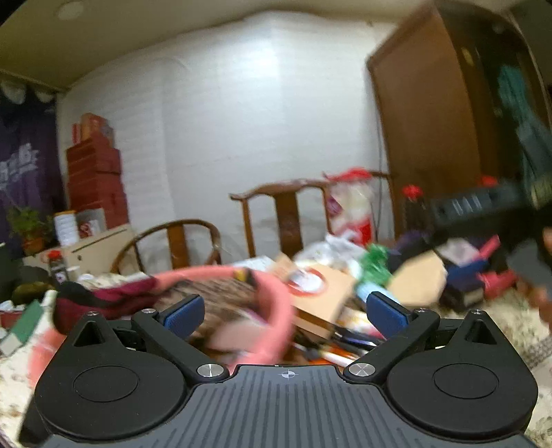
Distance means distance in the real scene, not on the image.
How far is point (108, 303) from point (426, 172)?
1.422 meters

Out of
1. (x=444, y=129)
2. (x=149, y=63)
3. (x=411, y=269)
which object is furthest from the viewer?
(x=149, y=63)

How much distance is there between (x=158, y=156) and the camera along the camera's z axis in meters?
1.464

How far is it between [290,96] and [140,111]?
1.001 meters

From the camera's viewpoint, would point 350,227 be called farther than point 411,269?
Yes

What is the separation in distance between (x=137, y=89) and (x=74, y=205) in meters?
0.880

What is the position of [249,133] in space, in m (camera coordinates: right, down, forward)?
(-0.216, -0.583, 1.445)

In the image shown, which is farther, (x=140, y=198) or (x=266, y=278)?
(x=140, y=198)

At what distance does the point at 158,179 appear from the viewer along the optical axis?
149.3cm

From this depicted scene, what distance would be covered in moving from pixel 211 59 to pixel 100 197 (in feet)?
3.566

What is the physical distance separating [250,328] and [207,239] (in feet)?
4.456

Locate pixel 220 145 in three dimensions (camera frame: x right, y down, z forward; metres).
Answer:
(-0.394, -0.521, 1.455)

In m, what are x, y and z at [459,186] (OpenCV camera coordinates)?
(0.791, -0.209, 0.972)

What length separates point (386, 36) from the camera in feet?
4.638

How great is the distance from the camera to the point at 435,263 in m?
0.382

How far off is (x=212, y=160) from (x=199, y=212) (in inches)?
13.11

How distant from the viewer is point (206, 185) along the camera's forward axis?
1.507 meters

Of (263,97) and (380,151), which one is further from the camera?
(380,151)

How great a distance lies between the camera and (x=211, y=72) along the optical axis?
1349 mm

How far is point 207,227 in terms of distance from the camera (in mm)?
1388

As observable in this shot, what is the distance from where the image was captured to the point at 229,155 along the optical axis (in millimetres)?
1470

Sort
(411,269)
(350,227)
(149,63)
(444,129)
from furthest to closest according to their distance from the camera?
(149,63) → (444,129) → (350,227) → (411,269)

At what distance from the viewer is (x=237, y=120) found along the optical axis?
1.424 meters
